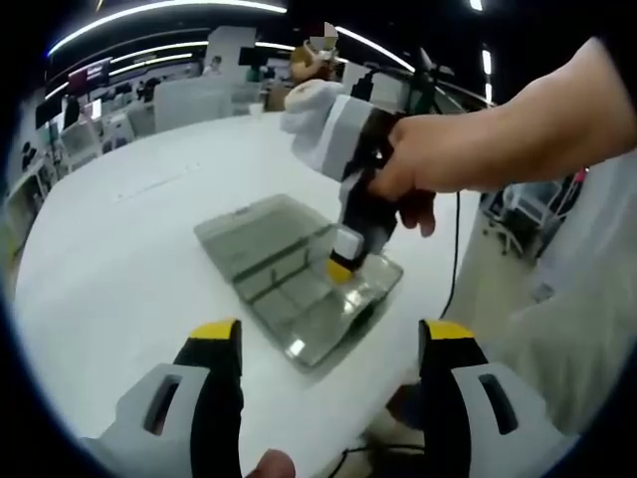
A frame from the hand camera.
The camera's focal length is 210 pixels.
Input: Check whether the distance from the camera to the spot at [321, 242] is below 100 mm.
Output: no
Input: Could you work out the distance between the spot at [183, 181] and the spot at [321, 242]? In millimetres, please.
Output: roughly 364 mm
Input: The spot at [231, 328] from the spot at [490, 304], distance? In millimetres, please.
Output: The distance is about 1716 mm.
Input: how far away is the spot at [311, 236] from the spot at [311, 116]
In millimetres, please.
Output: approx 162 mm
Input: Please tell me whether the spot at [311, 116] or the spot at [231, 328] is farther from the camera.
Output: That would be the spot at [311, 116].
